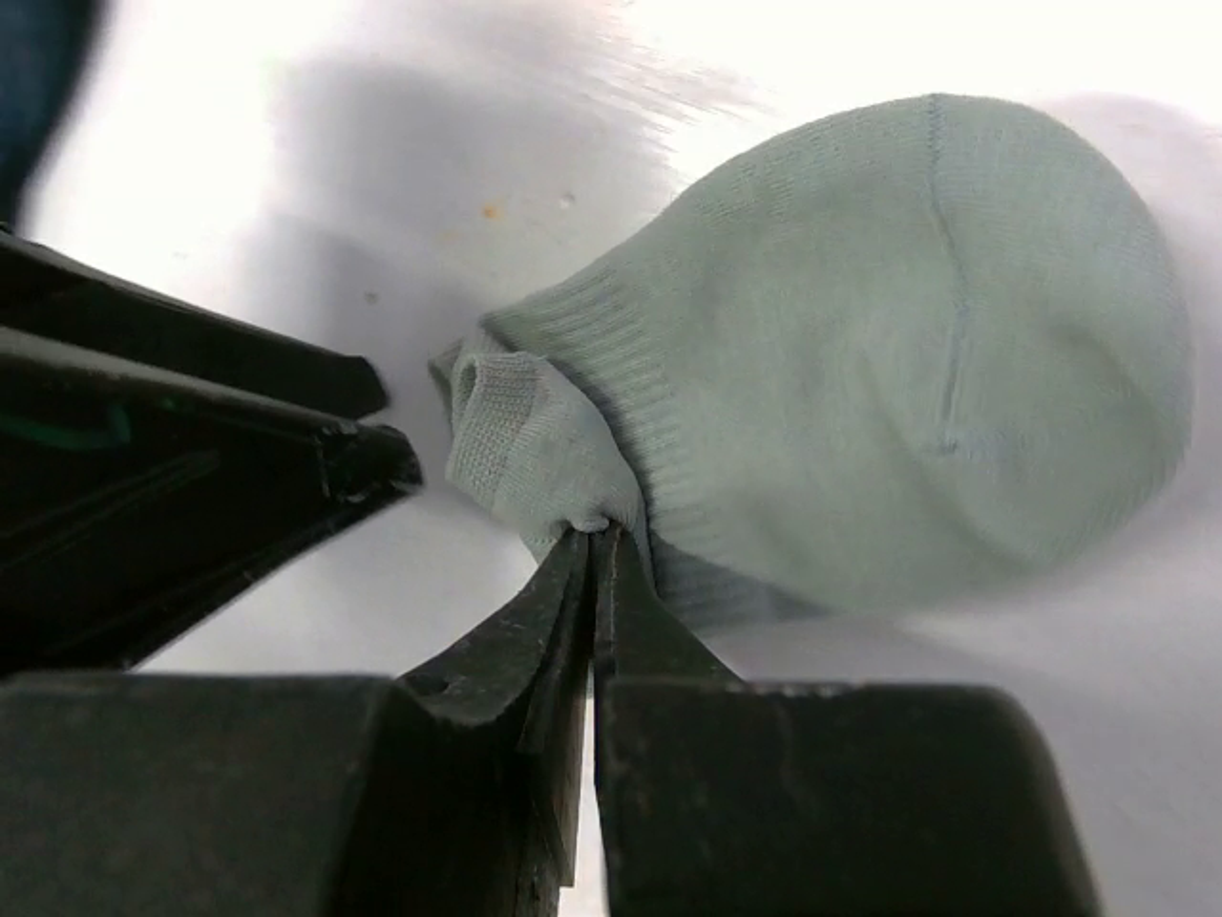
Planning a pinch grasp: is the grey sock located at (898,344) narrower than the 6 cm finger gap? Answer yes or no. no
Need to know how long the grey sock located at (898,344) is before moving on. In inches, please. approximately 5.0 in
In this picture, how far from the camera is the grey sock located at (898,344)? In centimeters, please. approximately 11.4 cm
